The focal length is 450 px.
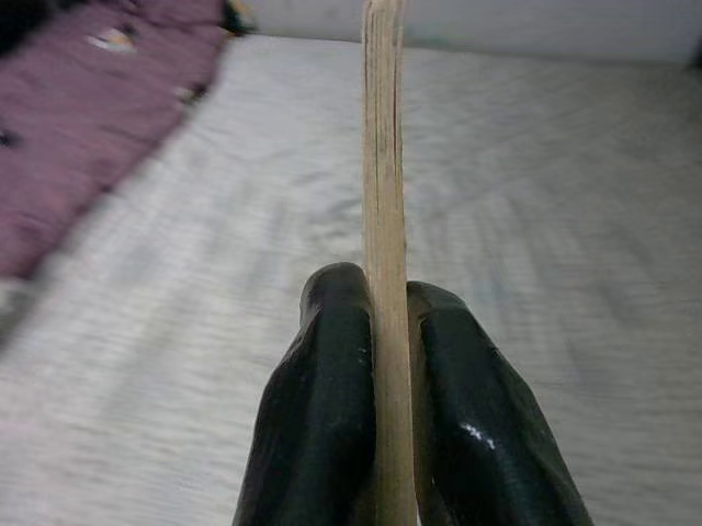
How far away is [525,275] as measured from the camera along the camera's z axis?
0.535 m

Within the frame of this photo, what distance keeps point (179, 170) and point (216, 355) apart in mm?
360

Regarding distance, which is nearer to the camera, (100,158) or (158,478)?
(158,478)

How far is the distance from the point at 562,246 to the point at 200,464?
49.3 centimetres

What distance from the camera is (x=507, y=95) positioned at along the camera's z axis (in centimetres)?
97.7

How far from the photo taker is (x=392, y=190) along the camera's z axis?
90mm

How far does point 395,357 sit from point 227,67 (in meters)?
1.068

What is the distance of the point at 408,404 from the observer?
7.3 cm

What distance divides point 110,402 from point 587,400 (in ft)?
1.406

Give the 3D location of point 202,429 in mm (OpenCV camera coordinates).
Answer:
(-126, 139, 369)

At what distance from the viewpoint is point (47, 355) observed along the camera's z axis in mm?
415

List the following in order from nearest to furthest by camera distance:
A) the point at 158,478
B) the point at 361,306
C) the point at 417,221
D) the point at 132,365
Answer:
the point at 361,306 → the point at 158,478 → the point at 132,365 → the point at 417,221

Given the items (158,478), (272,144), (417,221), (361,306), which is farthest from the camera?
(272,144)

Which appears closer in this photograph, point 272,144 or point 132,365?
point 132,365

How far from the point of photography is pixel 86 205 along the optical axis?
1.874 feet

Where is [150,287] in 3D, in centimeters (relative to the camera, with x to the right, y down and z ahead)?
(-22.3, 2.8, 48.7)

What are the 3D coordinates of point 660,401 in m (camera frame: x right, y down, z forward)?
(0.288, 0.131, 0.415)

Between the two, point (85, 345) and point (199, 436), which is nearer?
point (199, 436)

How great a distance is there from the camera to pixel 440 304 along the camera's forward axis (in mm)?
74

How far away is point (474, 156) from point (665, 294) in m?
0.358

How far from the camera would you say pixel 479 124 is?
2.814ft

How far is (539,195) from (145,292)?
1.836 ft

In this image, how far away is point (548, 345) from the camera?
45.6 centimetres
